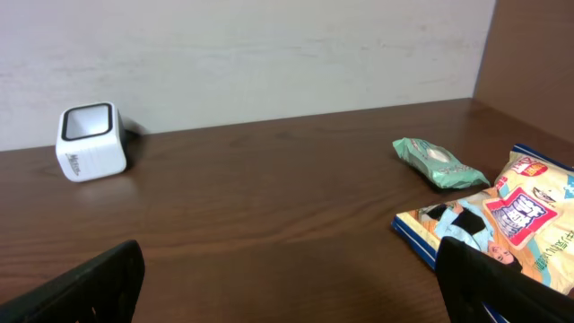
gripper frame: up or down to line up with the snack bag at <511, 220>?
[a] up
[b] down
[b] down
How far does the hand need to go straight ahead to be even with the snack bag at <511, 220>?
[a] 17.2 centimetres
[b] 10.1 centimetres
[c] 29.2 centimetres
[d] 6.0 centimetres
[a] 17.2 centimetres
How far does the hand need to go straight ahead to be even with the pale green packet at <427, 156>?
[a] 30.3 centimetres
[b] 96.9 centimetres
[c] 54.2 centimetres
[a] 30.3 centimetres
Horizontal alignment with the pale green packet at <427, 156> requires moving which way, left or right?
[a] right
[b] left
[a] right
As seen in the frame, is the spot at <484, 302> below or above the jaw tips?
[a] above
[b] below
[b] below
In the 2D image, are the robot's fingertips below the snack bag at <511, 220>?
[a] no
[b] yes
[b] yes
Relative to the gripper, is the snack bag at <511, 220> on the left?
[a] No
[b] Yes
[a] No
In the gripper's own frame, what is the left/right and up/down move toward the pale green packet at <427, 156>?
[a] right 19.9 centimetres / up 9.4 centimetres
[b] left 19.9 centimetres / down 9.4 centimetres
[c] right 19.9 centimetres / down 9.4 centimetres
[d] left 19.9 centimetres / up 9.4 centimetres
[c] right 19.9 centimetres / down 9.4 centimetres
